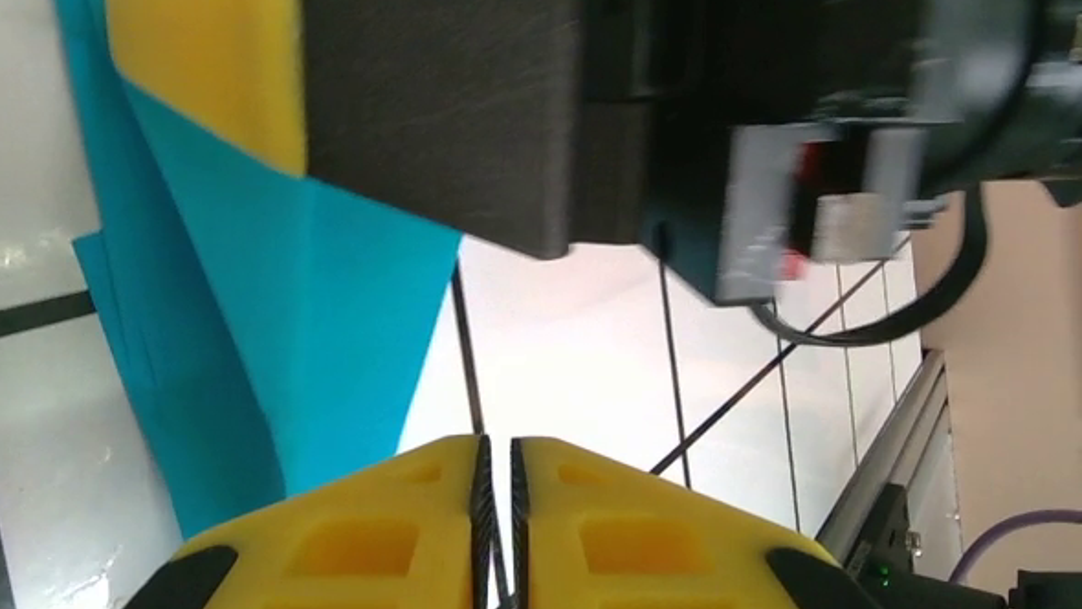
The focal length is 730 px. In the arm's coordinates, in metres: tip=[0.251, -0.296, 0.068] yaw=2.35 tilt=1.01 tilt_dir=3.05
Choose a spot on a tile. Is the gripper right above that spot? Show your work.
Tile: pixel (85, 516)
Spot straight below the gripper: (248, 416)
Offset right in the picture ≈ -0.027 m
Offset up in the picture ≈ -0.011 m
Picture right, in the arm's axes = (cos(yaw), sin(yaw)) = (cos(2.35), sin(2.35)) = (-0.703, 0.711)
Picture up, in the arm's axes = (-sin(yaw), cos(yaw)) = (-0.711, -0.703)
Move = offset right × picture right + offset up × picture up = -0.027 × (-0.703, 0.711) + (-0.011) × (-0.711, -0.703) = (0.027, -0.011) m
Target = tip + move = (0.251, -0.296) + (0.027, -0.011) = (0.278, -0.307) m
Length of the move = √(0.027² + (-0.011)²) = 0.029 m
Lined up (within 0.02 m)? 0.029 ≥ 0.02, so no
